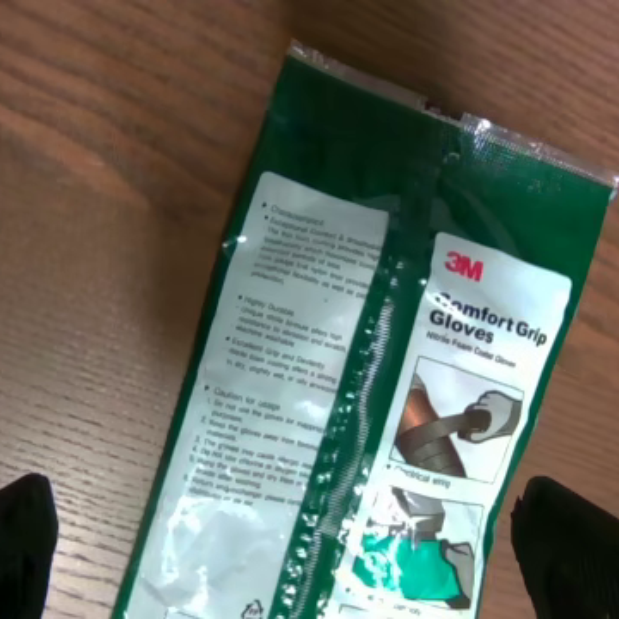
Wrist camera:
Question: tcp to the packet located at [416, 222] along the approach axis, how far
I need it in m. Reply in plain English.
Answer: 0.13 m or so.

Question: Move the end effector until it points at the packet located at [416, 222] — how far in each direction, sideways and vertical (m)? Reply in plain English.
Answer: 0.05 m to the right and 0.01 m up, then it's aligned.

